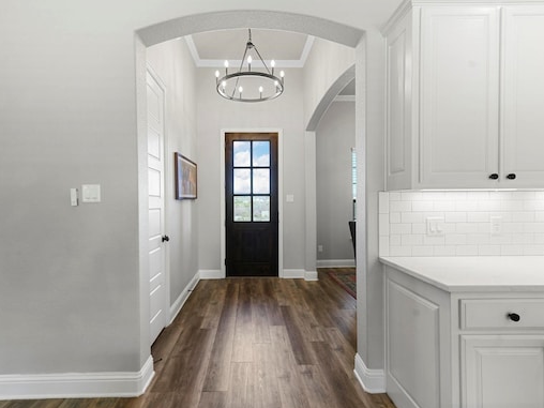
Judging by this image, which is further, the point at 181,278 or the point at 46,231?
the point at 181,278

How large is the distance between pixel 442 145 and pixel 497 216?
746 mm

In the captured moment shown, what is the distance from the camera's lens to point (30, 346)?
1.96 metres

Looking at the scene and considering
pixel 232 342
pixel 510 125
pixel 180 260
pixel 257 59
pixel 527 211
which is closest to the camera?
pixel 510 125

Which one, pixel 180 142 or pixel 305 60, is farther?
pixel 305 60

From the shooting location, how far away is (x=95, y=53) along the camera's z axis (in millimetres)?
1989

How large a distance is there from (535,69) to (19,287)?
3265mm

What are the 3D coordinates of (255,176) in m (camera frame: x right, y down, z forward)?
(-0.28, -0.45, 5.19)

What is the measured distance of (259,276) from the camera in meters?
5.22

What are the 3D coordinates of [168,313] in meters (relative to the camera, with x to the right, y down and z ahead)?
(-1.04, 1.10, 3.19)

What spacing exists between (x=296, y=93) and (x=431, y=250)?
3.69m

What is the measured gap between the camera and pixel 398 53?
77.7 inches

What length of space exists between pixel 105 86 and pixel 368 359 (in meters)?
2.44

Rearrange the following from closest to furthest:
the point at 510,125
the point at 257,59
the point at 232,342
the point at 510,125 → the point at 232,342 → the point at 257,59

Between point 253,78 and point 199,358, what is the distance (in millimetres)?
4127

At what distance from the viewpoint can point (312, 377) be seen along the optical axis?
227 cm

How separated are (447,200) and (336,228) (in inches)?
158

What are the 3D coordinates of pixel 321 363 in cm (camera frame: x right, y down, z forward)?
(37, 120, 247)

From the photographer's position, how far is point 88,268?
1.99 m

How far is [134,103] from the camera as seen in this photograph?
6.61 ft

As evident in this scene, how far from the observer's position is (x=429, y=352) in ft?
5.28

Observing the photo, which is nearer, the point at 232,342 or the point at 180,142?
the point at 232,342

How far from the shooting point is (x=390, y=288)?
2.06m
